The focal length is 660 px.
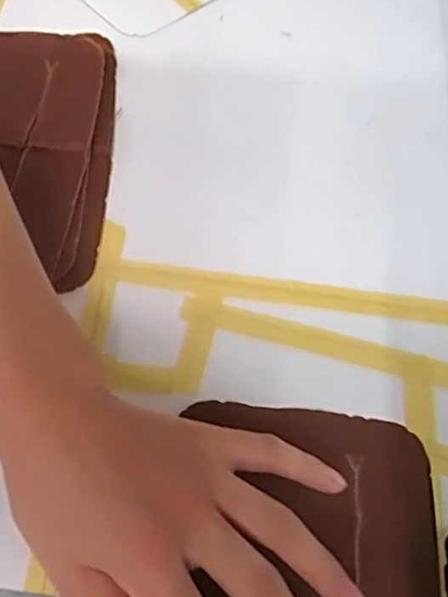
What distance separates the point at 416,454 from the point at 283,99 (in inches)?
9.74

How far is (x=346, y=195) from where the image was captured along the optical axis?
17.52 inches

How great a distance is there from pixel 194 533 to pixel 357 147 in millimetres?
283

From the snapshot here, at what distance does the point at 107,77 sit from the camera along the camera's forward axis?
0.438 metres

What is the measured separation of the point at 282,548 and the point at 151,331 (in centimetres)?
13.5

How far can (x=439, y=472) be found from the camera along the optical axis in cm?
33.8

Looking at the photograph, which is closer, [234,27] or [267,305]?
[267,305]

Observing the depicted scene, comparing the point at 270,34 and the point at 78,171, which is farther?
the point at 270,34

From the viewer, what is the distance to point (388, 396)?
0.351m

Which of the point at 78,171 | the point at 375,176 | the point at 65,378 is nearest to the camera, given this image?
the point at 65,378

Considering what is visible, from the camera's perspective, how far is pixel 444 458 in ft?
1.117

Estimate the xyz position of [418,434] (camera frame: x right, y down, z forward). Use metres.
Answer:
(0.100, 0.070, 0.347)

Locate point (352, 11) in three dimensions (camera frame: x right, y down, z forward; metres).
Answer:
(0.095, -0.213, 0.489)

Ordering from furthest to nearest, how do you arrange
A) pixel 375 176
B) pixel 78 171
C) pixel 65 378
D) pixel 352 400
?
1. pixel 375 176
2. pixel 78 171
3. pixel 352 400
4. pixel 65 378

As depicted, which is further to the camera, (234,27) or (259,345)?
(234,27)

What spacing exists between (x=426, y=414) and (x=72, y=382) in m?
0.184

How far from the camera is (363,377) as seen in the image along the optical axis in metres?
0.355

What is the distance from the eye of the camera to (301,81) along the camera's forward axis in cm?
45.5

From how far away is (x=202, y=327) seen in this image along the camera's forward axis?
0.364m

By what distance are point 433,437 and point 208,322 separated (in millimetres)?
131

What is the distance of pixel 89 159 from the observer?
407 millimetres

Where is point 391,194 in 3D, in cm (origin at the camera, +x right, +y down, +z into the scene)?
(11.1, -6.9, 44.1)

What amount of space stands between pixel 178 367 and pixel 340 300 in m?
0.100
